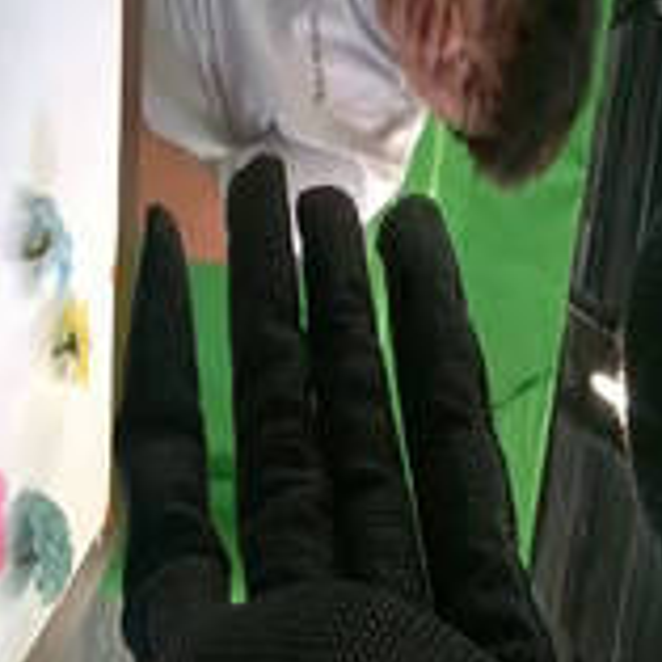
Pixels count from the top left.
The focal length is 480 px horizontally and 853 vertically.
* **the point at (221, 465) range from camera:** 5.0 feet
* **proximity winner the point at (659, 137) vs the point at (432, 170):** The point at (432, 170)
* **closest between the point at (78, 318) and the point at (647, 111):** The point at (78, 318)
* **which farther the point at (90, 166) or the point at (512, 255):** The point at (512, 255)
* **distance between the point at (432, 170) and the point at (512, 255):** 0.9 feet
